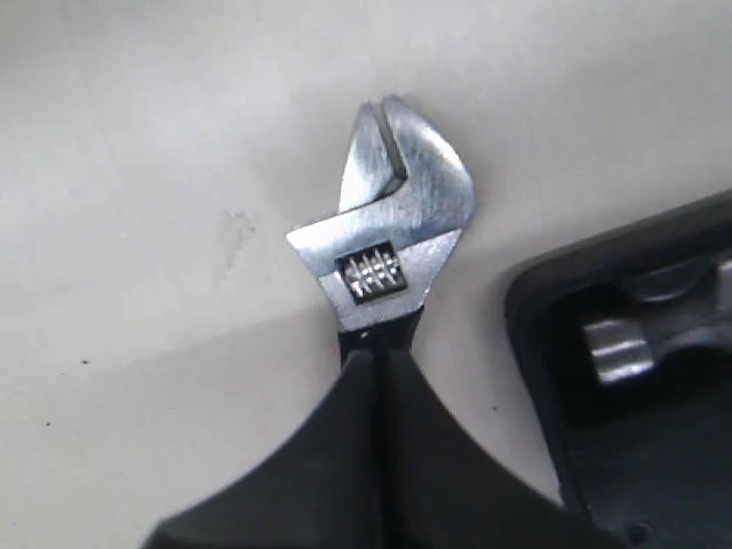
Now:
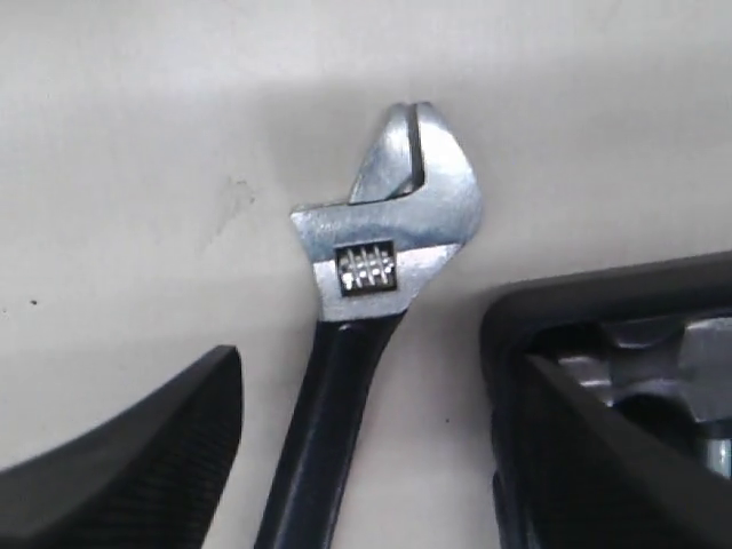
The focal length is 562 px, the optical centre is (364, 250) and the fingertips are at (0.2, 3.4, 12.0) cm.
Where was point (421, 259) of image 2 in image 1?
[424, 252]
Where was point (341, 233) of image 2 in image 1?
[338, 244]
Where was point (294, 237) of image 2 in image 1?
[296, 256]
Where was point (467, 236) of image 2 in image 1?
[464, 220]
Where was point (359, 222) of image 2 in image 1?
[353, 229]
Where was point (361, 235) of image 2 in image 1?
[358, 242]
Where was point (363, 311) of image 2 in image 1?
[379, 315]
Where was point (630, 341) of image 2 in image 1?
[657, 293]
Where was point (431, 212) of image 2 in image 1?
[421, 203]
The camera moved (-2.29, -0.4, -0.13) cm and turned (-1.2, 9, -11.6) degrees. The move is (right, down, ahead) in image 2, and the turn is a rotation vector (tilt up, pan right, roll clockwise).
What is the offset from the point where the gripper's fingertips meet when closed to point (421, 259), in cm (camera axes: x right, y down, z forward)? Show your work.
Same point in image 1: (424, 252)
Lens distortion: small
With the camera's turn undone = (424, 252) rotated by (1.2, -9, 11.6) degrees = (336, 243)
Parallax in x = 336 − 421 = -85 px
Pixels from centre = 336 − 364 = -28 px
Depth = (focal length × move right − pixels from centre × move ahead) / parallax = (562 × (-2.29) − (-28) × (-0.13)) / (-85) = (-1286.98 − 3.64) / (-85) = -1290.62 / (-85) = 15.2 cm
Right of the camera = (x − centre x) × depth / focal length = (421 − 364) × 15.2 / 562 = 1.5 cm
Down from the camera = (y − centre y) × depth / focal length = (259 − 250) × 15.2 / 562 = 0.2 cm
Offset = (right, down, depth) − fingertips = (1.5, 0.2, 15.2) − (0.2, 3.4, 12.0) = (1.3, -3.2, 3.2) cm
Would the fingertips close on that exact spot? no
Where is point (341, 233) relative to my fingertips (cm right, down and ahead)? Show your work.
Same point in image 1: (338, 244)
Lens distortion: small
With the camera's turn undone = (338, 244) rotated by (1.2, -9, 11.6) degrees = (252, 218)
Parallax in x = 252 − 341 = -89 px
Pixels from centre = 252 − 364 = -112 px
Depth = (focal length × move right − pixels from centre × move ahead) / parallax = (562 × (-2.29) − (-112) × (-0.13)) / (-89) = (-1286.98 − 14.56) / (-89) = -1301.54 / (-89) = 14.6 cm
Right of the camera = (x − centre x) × depth / focal length = (341 − 364) × 14.6 / 562 = -0.6 cm
Down from the camera = (y − centre y) × depth / focal length = (233 − 250) × 14.6 / 562 = -0.4 cm
Offset = (right, down, depth) − fingertips = (-0.6, -0.4, 14.6) − (0.2, 3.4, 12.0) = (-0.8, -3.8, 2.6) cm
Would the fingertips close on that exact spot? no
